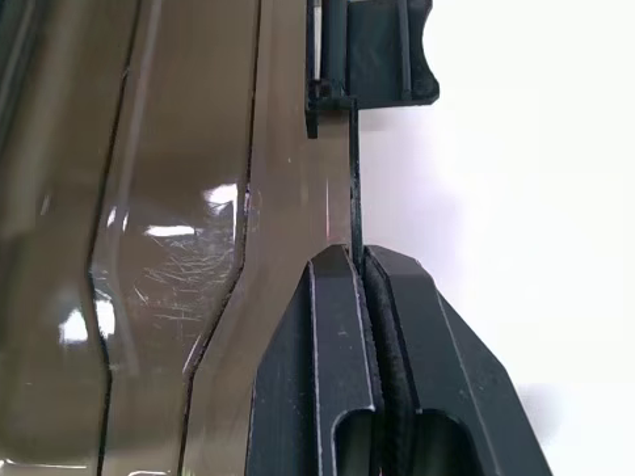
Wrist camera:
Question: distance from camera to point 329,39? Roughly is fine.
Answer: 11 cm

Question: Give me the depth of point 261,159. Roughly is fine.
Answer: 13 cm

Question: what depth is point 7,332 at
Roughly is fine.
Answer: 11 cm

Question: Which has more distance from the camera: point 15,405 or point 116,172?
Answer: point 116,172

